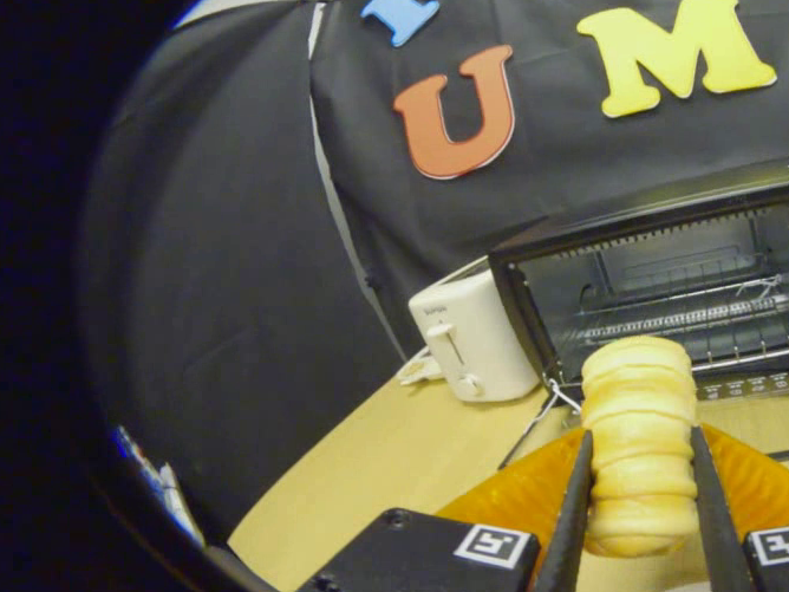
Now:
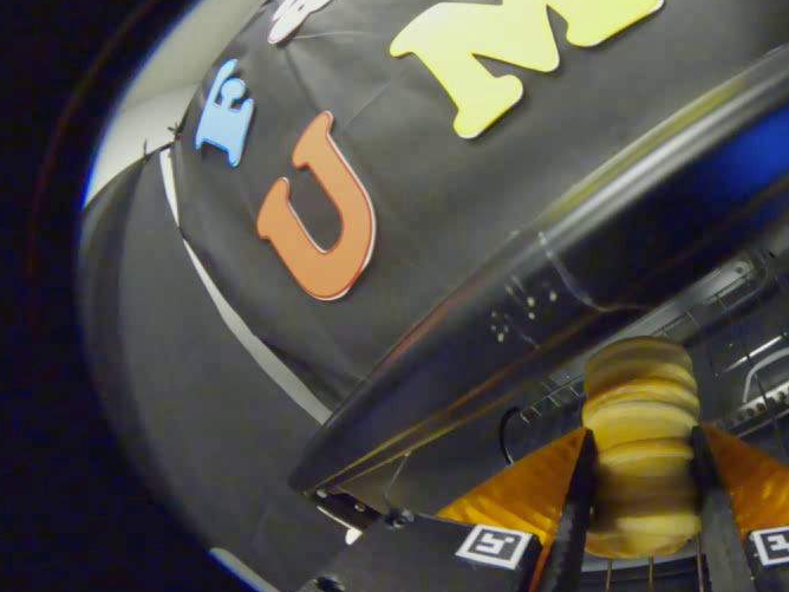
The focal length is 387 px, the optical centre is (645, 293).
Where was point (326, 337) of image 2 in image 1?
[410, 203]
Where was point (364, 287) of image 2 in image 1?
[470, 179]
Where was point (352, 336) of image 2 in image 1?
[433, 210]
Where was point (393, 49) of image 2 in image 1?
[580, 26]
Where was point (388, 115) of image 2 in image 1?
[556, 72]
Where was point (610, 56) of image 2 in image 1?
[725, 103]
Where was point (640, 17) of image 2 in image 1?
[755, 85]
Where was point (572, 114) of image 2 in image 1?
[683, 131]
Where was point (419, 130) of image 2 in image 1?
[576, 94]
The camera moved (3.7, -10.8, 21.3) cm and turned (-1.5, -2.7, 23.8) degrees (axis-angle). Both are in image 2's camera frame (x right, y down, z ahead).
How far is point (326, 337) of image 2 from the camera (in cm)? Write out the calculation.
Same point in image 1: (410, 203)
Lens distortion: too large to triangulate
Depth by eye: about 50.1 cm
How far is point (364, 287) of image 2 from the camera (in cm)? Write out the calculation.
Same point in image 1: (470, 179)
Lens distortion: too large to triangulate
Depth by eye: about 47.1 cm
